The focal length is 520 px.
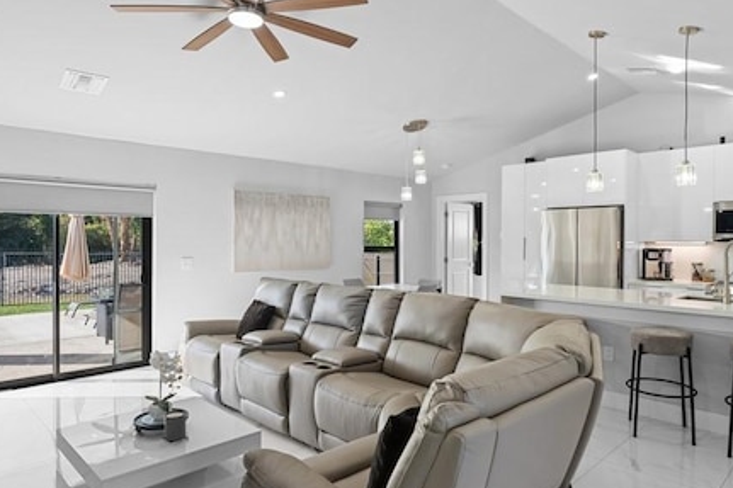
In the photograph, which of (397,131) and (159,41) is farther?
(397,131)

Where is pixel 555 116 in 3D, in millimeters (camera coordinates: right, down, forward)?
(2334, -1581, 6423)

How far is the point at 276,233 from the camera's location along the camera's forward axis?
253 inches

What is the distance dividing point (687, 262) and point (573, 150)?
1.92 meters

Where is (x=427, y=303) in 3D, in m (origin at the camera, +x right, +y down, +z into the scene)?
(0.41, 0.40, 3.55)

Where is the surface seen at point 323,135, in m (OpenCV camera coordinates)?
(-0.48, -1.23, 5.86)

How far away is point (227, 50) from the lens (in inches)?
154

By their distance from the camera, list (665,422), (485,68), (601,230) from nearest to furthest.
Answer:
1. (665,422)
2. (485,68)
3. (601,230)

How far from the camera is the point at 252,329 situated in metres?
4.51

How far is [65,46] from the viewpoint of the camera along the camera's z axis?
3.50 meters

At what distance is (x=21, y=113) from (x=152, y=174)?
4.28ft

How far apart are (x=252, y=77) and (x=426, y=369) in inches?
109

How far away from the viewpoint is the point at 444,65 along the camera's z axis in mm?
4604

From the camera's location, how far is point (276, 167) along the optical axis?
6.48m

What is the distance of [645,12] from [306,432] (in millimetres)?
3456

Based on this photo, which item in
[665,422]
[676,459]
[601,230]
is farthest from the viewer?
[601,230]

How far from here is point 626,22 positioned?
3617 millimetres

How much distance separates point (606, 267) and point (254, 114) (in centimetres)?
406

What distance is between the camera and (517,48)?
14.9ft

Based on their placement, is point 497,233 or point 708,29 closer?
point 708,29

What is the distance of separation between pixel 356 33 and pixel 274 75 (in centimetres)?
87

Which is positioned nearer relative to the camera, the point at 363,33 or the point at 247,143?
the point at 363,33

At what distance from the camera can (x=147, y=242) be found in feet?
18.3
